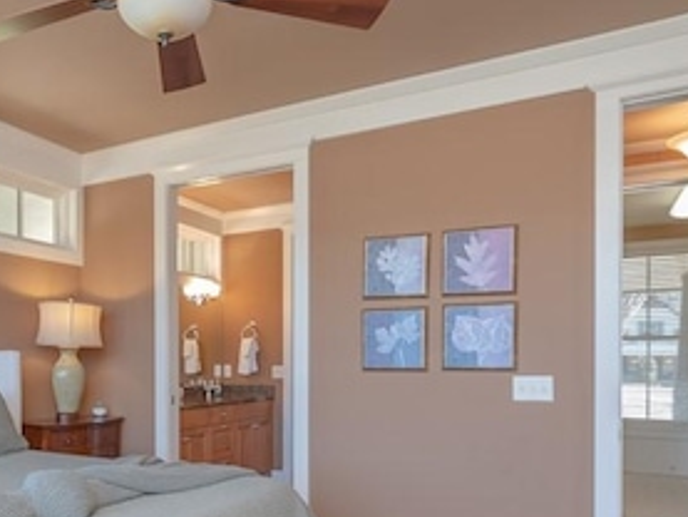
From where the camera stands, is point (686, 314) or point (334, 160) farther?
point (686, 314)

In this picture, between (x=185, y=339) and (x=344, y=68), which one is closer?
(x=344, y=68)

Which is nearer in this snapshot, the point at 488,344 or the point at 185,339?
the point at 488,344

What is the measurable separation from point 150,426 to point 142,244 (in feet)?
3.85

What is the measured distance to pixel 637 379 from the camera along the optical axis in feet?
25.1

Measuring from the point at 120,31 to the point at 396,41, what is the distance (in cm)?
122

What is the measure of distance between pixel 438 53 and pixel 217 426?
9.64ft

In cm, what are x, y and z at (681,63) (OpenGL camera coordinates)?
(133, 77, -344)

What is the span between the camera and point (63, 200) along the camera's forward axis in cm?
440

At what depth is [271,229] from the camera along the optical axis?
641 centimetres

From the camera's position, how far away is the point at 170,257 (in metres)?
4.18

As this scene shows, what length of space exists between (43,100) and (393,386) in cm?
241

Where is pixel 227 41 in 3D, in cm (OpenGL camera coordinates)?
(-54, 94, -308)

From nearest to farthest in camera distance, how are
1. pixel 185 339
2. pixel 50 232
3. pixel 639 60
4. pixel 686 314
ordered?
pixel 639 60 < pixel 50 232 < pixel 185 339 < pixel 686 314

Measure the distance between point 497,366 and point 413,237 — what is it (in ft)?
2.52

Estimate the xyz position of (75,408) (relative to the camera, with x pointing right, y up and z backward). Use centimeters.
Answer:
(-167, -93, -388)

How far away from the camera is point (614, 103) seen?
11.5ft

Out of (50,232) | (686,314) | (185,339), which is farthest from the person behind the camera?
(686,314)

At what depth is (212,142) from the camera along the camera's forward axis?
4151 millimetres

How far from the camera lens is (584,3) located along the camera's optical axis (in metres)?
3.19

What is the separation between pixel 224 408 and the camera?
5.07m

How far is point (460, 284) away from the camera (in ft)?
11.8

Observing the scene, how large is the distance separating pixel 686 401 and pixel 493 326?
4727mm
